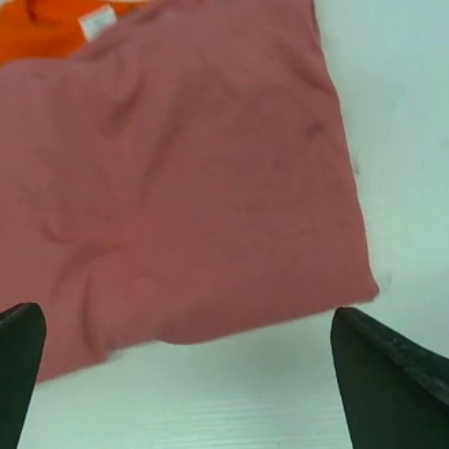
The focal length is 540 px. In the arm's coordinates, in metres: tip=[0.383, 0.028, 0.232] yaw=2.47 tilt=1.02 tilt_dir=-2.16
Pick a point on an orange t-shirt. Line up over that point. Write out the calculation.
Orange t-shirt: at (45, 22)
Spot straight below the gripper: (236, 322)
Error right in the picture ≈ -0.134 m
Error up in the picture ≈ 0.209 m
Picture right, in the arm's axes = (cos(yaw), sin(yaw)) = (cos(2.47), sin(2.47)) = (-0.783, 0.622)
Picture up, in the arm's axes = (-sin(yaw), cos(yaw)) = (-0.622, -0.783)
Move = error right × picture right + error up × picture up = -0.134 × (-0.783, 0.622) + 0.209 × (-0.622, -0.783) = (-0.025, -0.247) m
Target = tip + move = (0.383, 0.028) + (-0.025, -0.247) = (0.358, -0.219) m
Length of the move = √((-0.025)² + (-0.247)²) = 0.248 m
Lined up to begin with (within 0.02 m)? 0.248 ≥ 0.02, so no
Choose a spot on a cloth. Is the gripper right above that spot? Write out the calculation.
Cloth: at (149, 186)
Spot straight below the gripper: (236, 322)
Error right in the picture ≈ -0.055 m
Error up in the picture ≈ 0.085 m
Picture right, in the arm's axes = (cos(yaw), sin(yaw)) = (cos(2.47), sin(2.47)) = (-0.783, 0.622)
Picture up, in the arm's axes = (-sin(yaw), cos(yaw)) = (-0.622, -0.783)
Move = error right × picture right + error up × picture up = -0.055 × (-0.783, 0.622) + 0.085 × (-0.622, -0.783) = (-0.010, -0.101) m
Target = tip + move = (0.383, 0.028) + (-0.010, -0.101) = (0.373, -0.073) m
Length of the move = √((-0.010)² + (-0.101)²) = 0.101 m
Lined up (within 0.02 m)? 0.101 ≥ 0.02, so no
